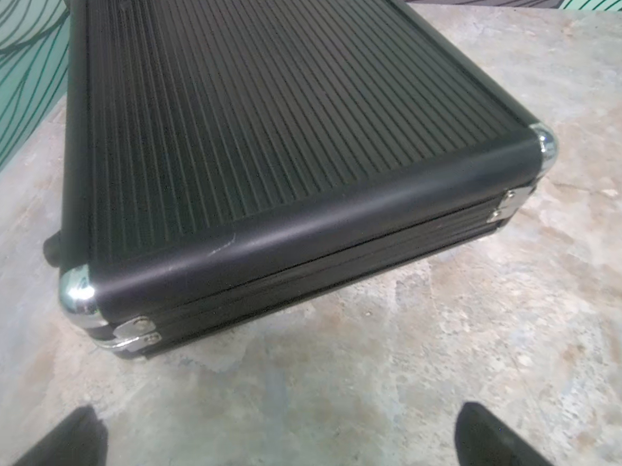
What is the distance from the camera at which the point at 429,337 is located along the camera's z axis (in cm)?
18.3

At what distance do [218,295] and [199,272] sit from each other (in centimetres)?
1.7

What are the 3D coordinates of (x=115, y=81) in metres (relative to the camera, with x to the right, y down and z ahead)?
(-0.112, -0.081, 0.189)

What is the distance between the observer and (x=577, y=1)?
0.362 m

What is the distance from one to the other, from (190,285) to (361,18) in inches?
7.19

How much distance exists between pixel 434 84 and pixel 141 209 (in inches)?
5.95

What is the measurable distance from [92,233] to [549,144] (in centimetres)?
19.7

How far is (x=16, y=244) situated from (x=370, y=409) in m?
0.225

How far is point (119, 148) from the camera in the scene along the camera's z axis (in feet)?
0.526

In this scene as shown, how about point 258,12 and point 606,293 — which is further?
point 258,12

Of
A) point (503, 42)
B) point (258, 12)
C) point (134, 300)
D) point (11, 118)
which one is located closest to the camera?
point (134, 300)

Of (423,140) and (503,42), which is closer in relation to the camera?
(423,140)

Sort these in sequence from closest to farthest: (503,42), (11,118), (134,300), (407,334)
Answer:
(134,300)
(407,334)
(11,118)
(503,42)

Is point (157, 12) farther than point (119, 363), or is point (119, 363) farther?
point (157, 12)

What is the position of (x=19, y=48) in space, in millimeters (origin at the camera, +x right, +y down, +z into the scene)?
(-259, -154, 285)

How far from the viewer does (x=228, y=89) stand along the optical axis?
182mm

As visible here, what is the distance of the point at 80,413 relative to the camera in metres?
0.084

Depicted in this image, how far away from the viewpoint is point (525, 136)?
0.164m

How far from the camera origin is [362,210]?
0.147m

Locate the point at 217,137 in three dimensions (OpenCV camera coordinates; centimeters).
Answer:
(-4.5, -4.3, 16.4)

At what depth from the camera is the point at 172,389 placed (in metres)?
0.166

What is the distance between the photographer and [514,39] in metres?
0.328

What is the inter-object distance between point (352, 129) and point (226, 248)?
7.9cm
